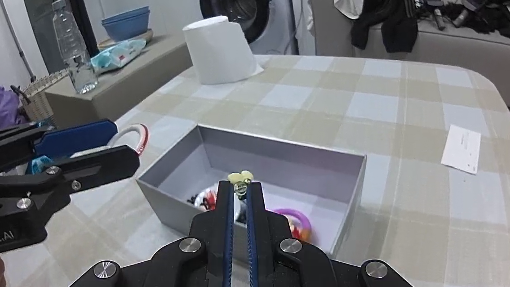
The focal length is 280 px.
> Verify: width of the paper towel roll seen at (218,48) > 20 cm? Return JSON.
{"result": false}
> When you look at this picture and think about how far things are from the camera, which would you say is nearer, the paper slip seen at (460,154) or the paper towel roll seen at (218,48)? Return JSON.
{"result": "paper slip"}
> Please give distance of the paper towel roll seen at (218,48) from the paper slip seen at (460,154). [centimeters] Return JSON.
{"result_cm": 44.4}
